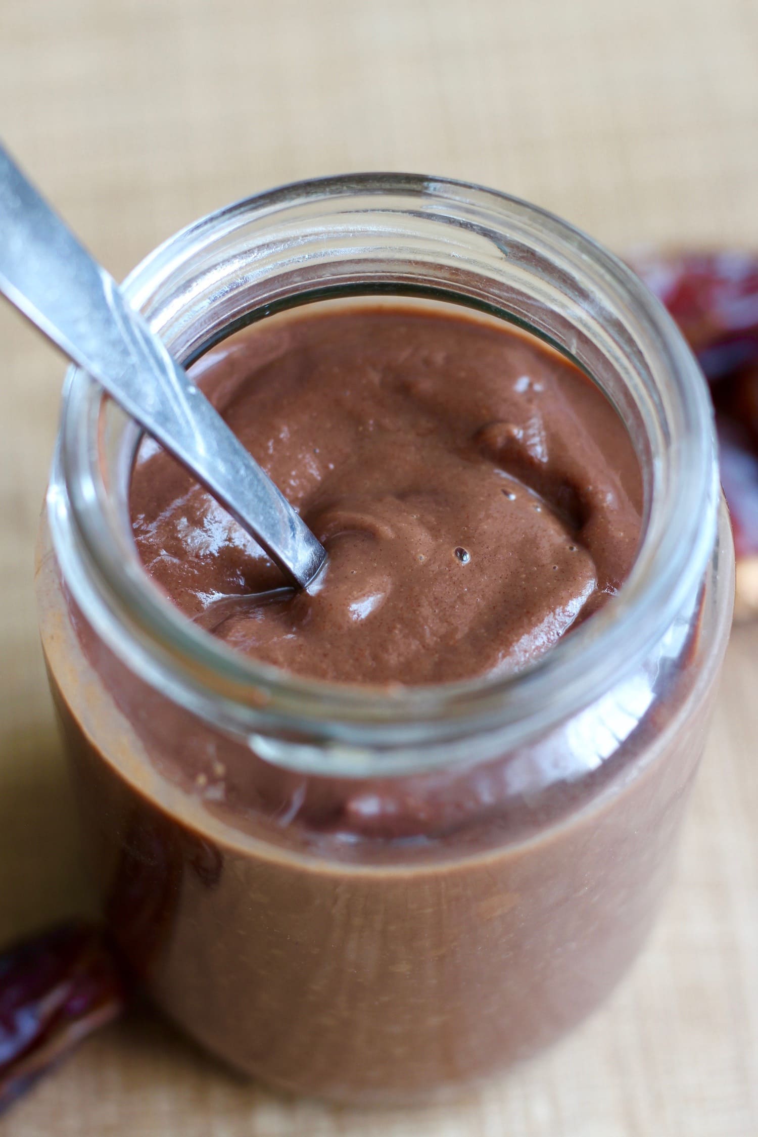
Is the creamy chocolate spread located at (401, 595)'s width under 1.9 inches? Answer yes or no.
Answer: No
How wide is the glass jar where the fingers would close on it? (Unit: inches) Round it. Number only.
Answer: 3
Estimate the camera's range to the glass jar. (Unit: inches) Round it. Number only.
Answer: 8
